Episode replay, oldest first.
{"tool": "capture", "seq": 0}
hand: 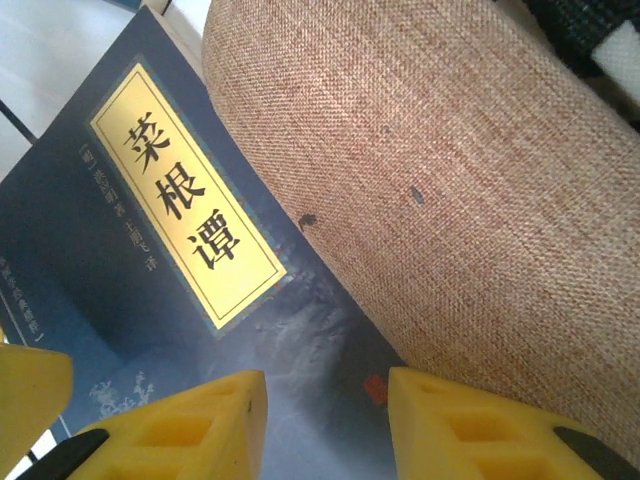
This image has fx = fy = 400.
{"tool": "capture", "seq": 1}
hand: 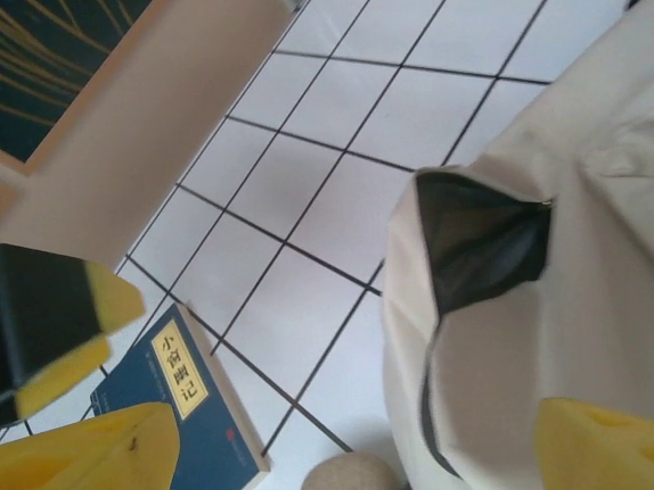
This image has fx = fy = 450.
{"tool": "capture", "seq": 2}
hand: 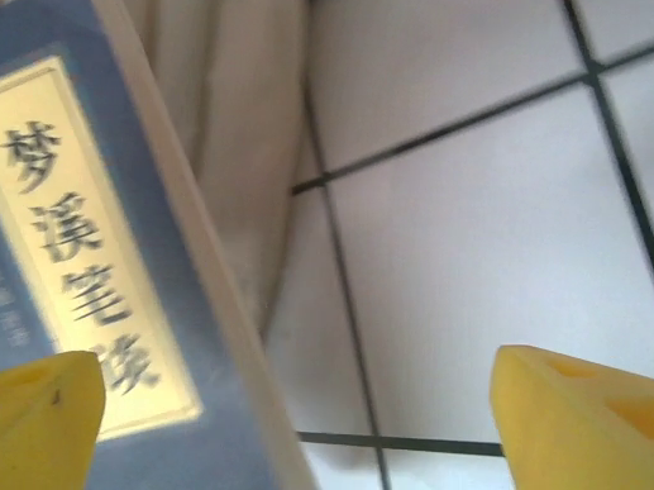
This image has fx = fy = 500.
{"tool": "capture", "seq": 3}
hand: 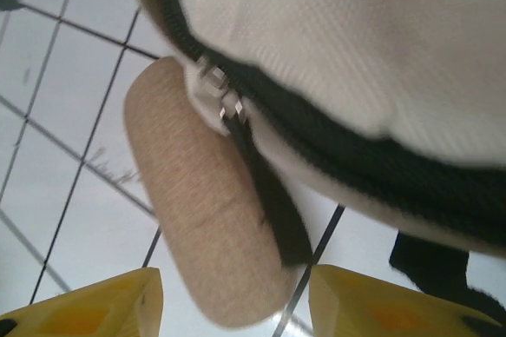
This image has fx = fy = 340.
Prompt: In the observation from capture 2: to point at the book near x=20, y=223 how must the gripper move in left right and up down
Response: 66 millimetres left, then 12 millimetres up

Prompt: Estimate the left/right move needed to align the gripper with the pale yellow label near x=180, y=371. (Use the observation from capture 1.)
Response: 142 millimetres left

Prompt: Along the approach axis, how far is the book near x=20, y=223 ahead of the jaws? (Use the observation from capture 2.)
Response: roughly 35 millimetres

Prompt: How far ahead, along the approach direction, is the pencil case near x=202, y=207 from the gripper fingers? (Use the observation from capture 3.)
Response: roughly 76 millimetres

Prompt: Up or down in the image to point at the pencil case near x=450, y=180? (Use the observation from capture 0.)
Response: up

